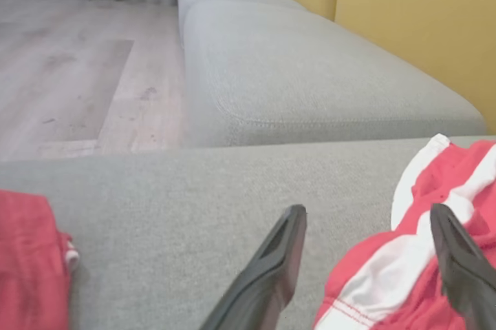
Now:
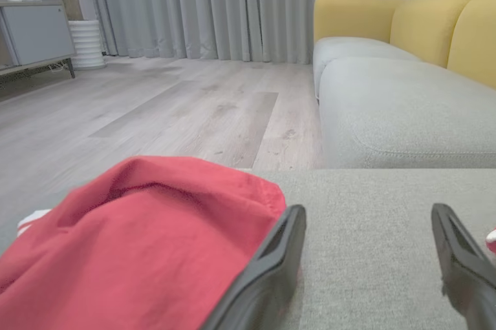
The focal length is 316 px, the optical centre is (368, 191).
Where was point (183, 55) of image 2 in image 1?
out of view
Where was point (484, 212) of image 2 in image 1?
[359, 203]
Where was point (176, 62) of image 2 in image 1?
out of view
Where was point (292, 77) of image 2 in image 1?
[154, 21]
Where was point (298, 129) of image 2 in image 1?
[162, 87]
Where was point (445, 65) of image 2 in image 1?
[332, 17]
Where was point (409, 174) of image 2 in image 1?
[274, 155]
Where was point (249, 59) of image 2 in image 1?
out of view
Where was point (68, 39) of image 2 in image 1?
out of view
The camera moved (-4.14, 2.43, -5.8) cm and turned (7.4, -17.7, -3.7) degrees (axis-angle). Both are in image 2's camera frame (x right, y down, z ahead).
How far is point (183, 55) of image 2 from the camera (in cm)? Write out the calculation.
Same point in image 1: out of view, so can't triangulate
Estimated depth ≈ 319.1 cm
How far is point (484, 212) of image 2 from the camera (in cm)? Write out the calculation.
Same point in image 1: (359, 203)
Lens distortion: small
Without the rotation = (359, 203) rotated by (-7.4, 17.7, 3.7) degrees = (457, 249)
Shift in y = 249 - 212 = 37 px
Pixels from centre = 249 - 191 = 58 px
Depth = (focal length × move down - pixels from centre × move ahead) / shift = (316 × 2.43 - 58 × (-5.8)) / 37 = (767.88 - (-336.4)) / 37 = 1104.28 / 37 = 29.8 cm
